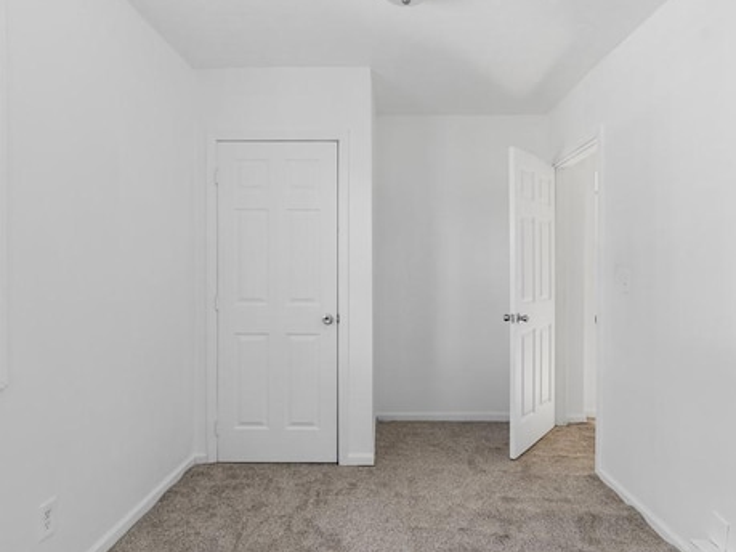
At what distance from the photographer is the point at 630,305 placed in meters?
2.50

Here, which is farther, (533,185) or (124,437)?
(533,185)

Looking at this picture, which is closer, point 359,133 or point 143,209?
point 143,209

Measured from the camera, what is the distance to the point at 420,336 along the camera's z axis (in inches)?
158

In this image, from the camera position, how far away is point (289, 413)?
10.1 ft

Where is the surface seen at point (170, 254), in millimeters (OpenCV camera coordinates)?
(-1065, -116, 2722)

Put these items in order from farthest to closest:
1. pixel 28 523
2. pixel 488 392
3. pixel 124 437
pixel 488 392, pixel 124 437, pixel 28 523

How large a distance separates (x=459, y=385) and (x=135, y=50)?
3104 mm

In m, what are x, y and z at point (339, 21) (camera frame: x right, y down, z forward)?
(-0.14, -1.23, 2.45)

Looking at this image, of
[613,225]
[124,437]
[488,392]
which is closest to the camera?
[124,437]

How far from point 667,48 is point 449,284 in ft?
7.16

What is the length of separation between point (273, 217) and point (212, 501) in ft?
5.29

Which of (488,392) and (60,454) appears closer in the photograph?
(60,454)

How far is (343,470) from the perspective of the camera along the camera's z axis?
2.95 metres

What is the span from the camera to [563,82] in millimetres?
3245

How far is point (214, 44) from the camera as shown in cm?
271

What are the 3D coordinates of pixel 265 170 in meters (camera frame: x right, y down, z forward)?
(-0.63, -0.64, 3.09)

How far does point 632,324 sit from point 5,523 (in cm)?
267

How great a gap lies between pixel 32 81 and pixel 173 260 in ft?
3.96

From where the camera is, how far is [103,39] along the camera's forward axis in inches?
82.4

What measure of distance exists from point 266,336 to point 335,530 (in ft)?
4.07

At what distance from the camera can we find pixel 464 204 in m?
4.01

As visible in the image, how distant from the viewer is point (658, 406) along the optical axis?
2.27 meters
